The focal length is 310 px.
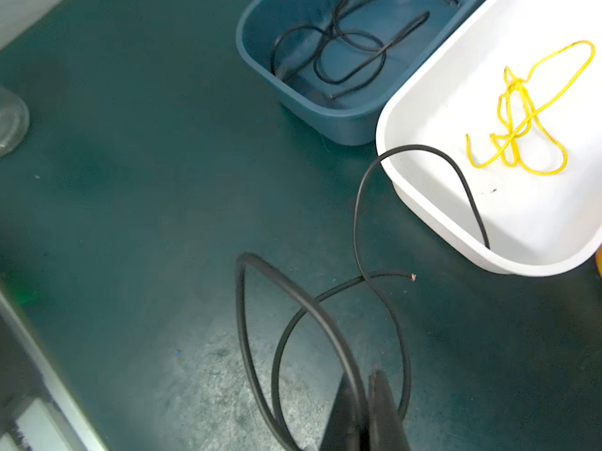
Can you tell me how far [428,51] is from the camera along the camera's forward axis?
223mm

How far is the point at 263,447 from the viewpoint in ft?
0.80

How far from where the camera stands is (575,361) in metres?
0.19

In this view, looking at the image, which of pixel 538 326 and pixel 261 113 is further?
pixel 261 113

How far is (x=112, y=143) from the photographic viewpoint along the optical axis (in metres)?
0.38

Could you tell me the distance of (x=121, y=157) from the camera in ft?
1.20

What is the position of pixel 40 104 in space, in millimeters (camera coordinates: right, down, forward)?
(-295, -135, 425)

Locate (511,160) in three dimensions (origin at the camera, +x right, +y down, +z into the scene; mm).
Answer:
(185, -54, 240)

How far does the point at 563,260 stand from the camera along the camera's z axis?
0.518 feet

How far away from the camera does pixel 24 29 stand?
0.48m

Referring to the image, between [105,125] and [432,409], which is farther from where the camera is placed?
[105,125]

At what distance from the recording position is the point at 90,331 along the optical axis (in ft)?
1.03

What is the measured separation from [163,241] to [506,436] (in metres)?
0.32

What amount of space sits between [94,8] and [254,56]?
30.2 cm

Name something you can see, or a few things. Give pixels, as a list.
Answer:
- loose black cable (356,227)

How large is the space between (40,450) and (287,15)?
1.326ft

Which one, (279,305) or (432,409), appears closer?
(432,409)

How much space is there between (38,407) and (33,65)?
1.233ft
